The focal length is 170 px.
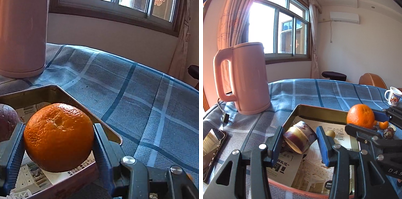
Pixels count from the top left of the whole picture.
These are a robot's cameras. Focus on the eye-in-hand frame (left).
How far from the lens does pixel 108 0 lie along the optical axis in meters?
1.285

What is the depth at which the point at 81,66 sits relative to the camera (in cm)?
40.2

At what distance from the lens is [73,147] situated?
0.091 metres

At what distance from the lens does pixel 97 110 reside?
1.018 feet

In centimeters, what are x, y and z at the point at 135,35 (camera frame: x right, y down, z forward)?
(38.5, -61.5, 156.0)

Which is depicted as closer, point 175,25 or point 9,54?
point 9,54

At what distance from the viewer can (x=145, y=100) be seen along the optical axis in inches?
13.76

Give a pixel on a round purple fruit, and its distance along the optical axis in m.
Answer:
(1,122), 0.163 m

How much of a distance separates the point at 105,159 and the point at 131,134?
20.2 cm

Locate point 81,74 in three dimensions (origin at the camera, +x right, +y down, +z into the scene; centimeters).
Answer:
(-4.1, -5.8, 38.8)

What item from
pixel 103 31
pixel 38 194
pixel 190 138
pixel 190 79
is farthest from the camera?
pixel 190 79

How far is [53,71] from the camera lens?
1.288 ft

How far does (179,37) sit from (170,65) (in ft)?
1.391

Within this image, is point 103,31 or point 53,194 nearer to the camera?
point 53,194

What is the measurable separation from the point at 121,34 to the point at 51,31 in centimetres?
67.1

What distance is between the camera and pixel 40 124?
9.4cm

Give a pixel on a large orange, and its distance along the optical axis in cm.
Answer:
(58, 136), 9.0 cm

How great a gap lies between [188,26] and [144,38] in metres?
0.878

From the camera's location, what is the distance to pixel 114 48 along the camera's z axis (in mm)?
1480
